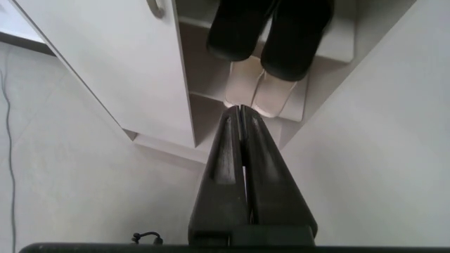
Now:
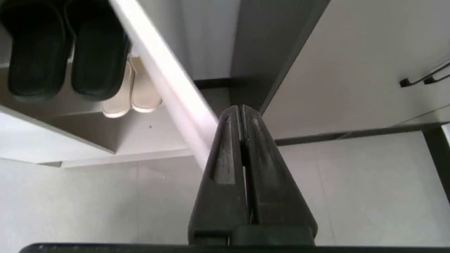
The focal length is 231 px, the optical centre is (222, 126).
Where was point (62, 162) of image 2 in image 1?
[137, 135]
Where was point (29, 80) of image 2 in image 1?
[221, 42]
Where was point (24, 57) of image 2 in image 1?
[223, 23]
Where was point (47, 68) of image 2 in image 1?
[240, 37]
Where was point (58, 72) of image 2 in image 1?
[247, 43]
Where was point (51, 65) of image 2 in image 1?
[244, 35]
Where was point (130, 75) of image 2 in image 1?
[260, 77]
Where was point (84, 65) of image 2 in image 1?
[273, 45]
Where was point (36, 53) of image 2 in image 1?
[235, 23]
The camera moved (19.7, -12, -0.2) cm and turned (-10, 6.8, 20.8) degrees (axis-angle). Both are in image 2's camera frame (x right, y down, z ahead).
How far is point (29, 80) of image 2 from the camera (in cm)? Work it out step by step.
In image 1: (221, 42)
Lens distortion: small
Corrected for the turn = (221, 42) rotated by (10, -6.8, -20.8) degrees = (152, 4)
Shift in x = 152 - 29 = 123 px
Pixels from centre = 152 - 222 = -70 px
Depth = (focal length * move right - pixels from centre * move ahead) / shift = (231 * 19.7 - (-70) * (-0.2)) / 123 = (4550.7 - 14) / 123 = 4536.7 / 123 = 36.9 cm
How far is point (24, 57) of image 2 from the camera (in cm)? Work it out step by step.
In image 1: (223, 23)
Lens distortion: small
Corrected for the turn = (223, 23) rotated by (10, -6.8, -20.8) degrees = (146, -19)
Shift in x = 146 - 24 = 122 px
Pixels from centre = 146 - 222 = -76 px
Depth = (focal length * move right - pixels from centre * move ahead) / shift = (231 * 19.7 - (-76) * (-0.2)) / 122 = (4550.7 - 15.2) / 122 = 4535.5 / 122 = 37.2 cm
